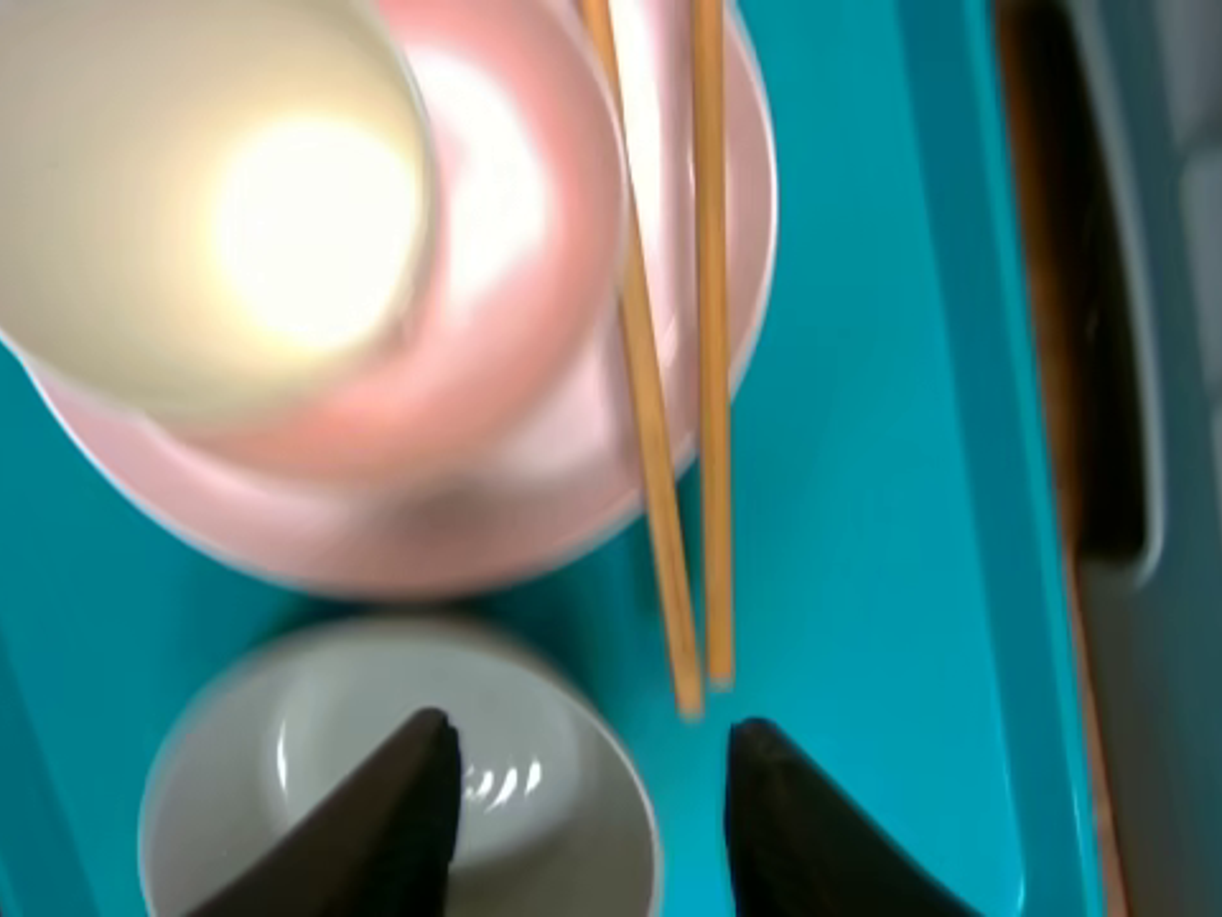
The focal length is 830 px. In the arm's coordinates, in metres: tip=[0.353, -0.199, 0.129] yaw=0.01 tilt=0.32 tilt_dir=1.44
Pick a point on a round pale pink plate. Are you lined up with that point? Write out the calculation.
Round pale pink plate: pixel (482, 533)
Spot straight below the gripper: (571, 532)
Gap right in the picture ≈ -0.023 m
Gap up in the picture ≈ -0.002 m
Picture right, in the arm's axes = (cos(yaw), sin(yaw)) = (cos(0.01), sin(0.01)) = (1.000, 0.010)
Picture up, in the arm's axes = (-sin(yaw), cos(yaw)) = (-0.010, 1.000)
Move = gap right × picture right + gap up × picture up = -0.023 × (1.000, 0.010) + (-0.002) × (-0.010, 1.000) = (-0.023, -0.002) m
Goal = tip + move = (0.353, -0.199) + (-0.023, -0.002) = (0.330, -0.201) m
Distance to move = √((-0.023)² + (-0.002)²) = 0.023 m
Lined up (within 0.02 m)? 0.023 ≥ 0.02, so no
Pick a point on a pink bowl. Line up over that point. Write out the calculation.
Pink bowl: pixel (518, 301)
Spot straight below the gripper: (571, 532)
Gap right in the picture ≈ -0.013 m
Gap up in the picture ≈ 0.057 m
Picture right, in the arm's axes = (cos(yaw), sin(yaw)) = (cos(0.01), sin(0.01)) = (1.000, 0.010)
Picture up, in the arm's axes = (-sin(yaw), cos(yaw)) = (-0.010, 1.000)
Move = gap right × picture right + gap up × picture up = -0.013 × (1.000, 0.010) + 0.057 × (-0.010, 1.000) = (-0.014, 0.057) m
Goal = tip + move = (0.353, -0.199) + (-0.014, 0.057) = (0.339, -0.142) m
Distance to move = √((-0.014)² + 0.057²) = 0.059 m
Lined up to begin with (within 0.02 m)? 0.059 ≥ 0.02, so no
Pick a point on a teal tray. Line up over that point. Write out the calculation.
Teal tray: pixel (70, 620)
Spot straight below the gripper: (571, 532)
Gap right in the picture ≈ -0.138 m
Gap up in the picture ≈ -0.030 m
Picture right, in the arm's axes = (cos(yaw), sin(yaw)) = (cos(0.01), sin(0.01)) = (1.000, 0.010)
Picture up, in the arm's axes = (-sin(yaw), cos(yaw)) = (-0.010, 1.000)
Move = gap right × picture right + gap up × picture up = -0.138 × (1.000, 0.010) + (-0.030) × (-0.010, 1.000) = (-0.138, -0.031) m
Goal = tip + move = (0.353, -0.199) + (-0.138, -0.031) = (0.215, -0.230) m
Distance to move = √((-0.138)² + (-0.031)²) = 0.141 m
Lined up to begin with (within 0.02 m)? 0.141 ≥ 0.02, so no
